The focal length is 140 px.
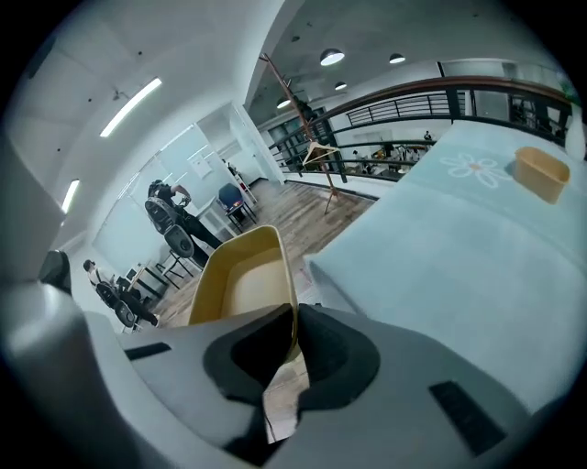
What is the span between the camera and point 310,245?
132.8 centimetres

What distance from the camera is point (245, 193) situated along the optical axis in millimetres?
3096

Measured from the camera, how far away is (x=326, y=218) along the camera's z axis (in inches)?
59.98

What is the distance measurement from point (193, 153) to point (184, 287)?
2713 millimetres

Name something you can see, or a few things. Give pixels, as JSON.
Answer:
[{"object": "yellow container", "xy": [240, 284]}]

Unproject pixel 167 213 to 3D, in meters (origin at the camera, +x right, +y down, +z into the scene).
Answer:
(-1.589, -0.276, 1.343)

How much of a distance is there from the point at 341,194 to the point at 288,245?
97.2 centimetres

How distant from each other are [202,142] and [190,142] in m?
0.264

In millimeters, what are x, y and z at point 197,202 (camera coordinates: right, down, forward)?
(-2227, -755, 2722)

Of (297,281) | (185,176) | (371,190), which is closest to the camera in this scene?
(297,281)

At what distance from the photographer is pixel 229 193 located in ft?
7.356

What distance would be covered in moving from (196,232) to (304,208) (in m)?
1.567

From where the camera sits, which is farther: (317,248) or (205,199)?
(205,199)

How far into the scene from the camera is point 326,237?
1.303 metres

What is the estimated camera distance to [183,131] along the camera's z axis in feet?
6.604

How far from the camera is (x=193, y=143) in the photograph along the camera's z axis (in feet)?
7.268

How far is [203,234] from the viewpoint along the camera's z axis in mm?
1780

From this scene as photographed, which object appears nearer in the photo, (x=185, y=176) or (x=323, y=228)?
(x=323, y=228)
